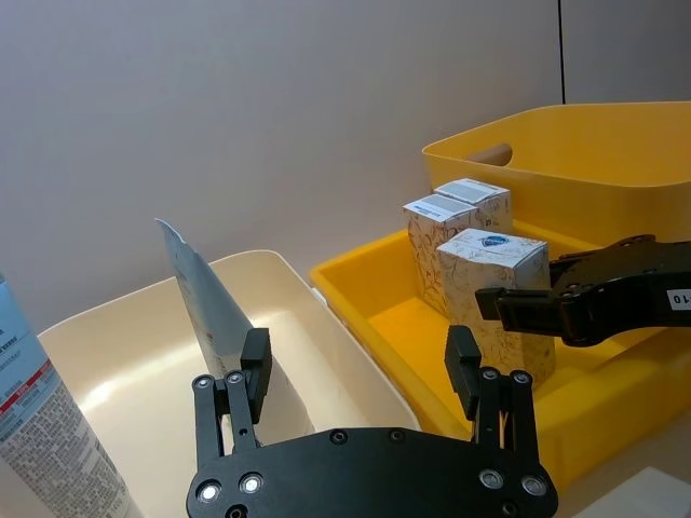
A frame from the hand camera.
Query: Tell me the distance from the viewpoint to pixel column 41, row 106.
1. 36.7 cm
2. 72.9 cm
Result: 1
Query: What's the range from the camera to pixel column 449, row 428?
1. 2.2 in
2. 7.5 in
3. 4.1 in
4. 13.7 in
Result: 2
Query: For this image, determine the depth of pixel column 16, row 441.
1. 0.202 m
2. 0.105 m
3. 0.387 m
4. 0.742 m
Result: 1
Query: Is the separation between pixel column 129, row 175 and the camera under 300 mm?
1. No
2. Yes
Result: 1
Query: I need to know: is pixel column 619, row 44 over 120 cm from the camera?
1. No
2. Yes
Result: 1
